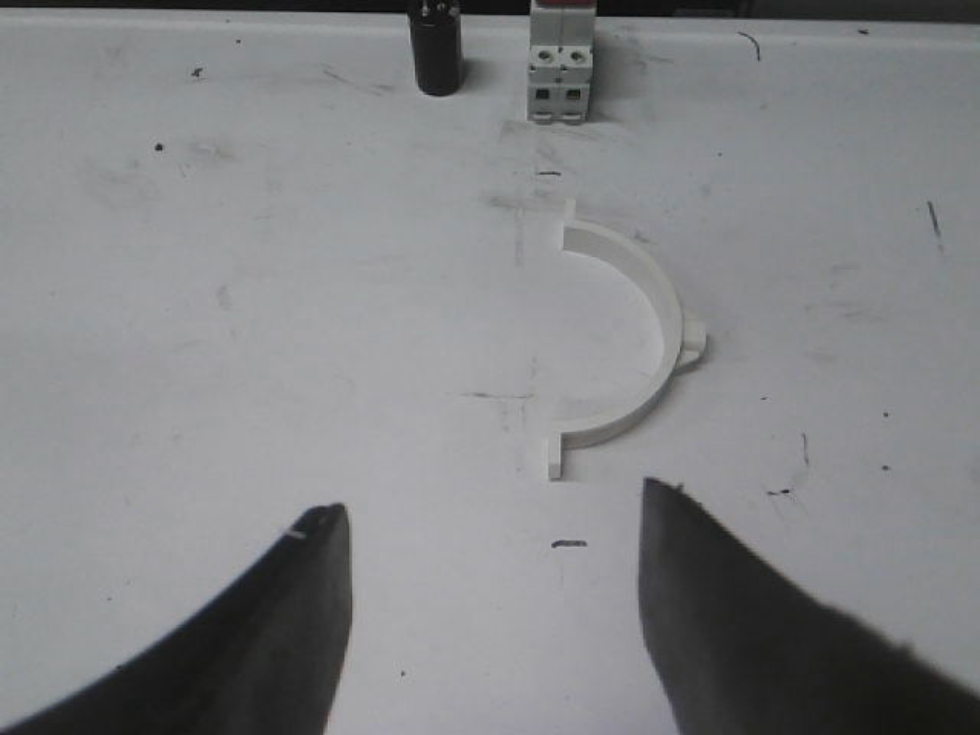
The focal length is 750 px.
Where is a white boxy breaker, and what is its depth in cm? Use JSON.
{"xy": [562, 26], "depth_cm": 41.5}
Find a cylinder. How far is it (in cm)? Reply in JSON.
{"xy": [426, 26], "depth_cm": 43.1}
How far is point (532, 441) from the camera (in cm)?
35.7
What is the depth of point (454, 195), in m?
0.433
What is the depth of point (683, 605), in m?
0.095
